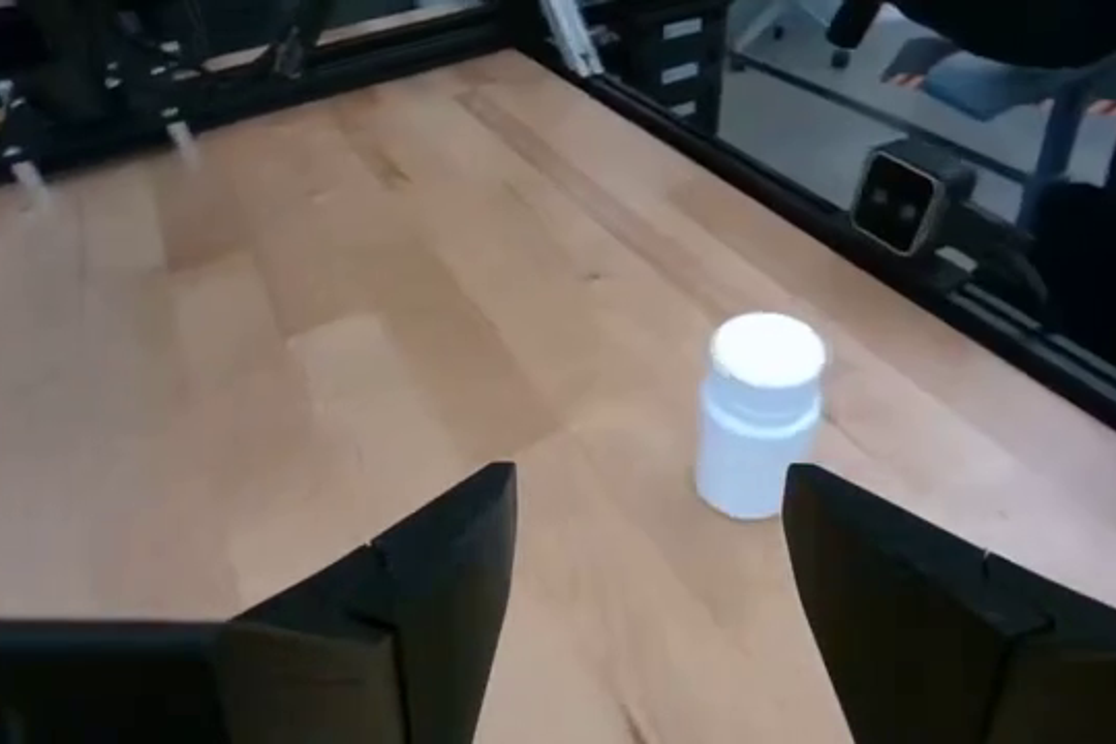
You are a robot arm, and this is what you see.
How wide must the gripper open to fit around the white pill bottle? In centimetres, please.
3.8
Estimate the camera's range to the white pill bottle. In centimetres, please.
21.3
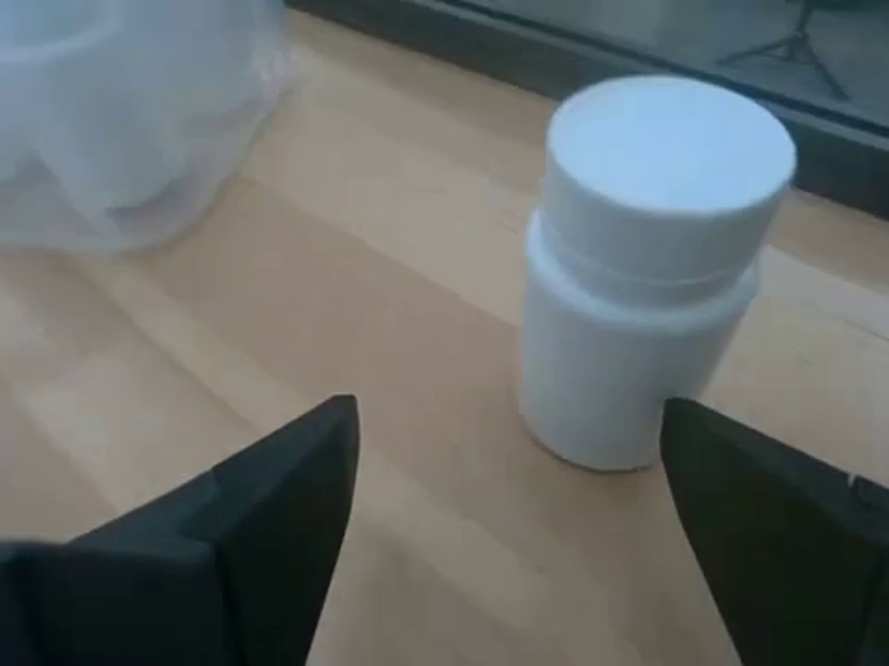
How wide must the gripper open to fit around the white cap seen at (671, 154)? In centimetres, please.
3.1
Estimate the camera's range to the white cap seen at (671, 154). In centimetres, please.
8.6
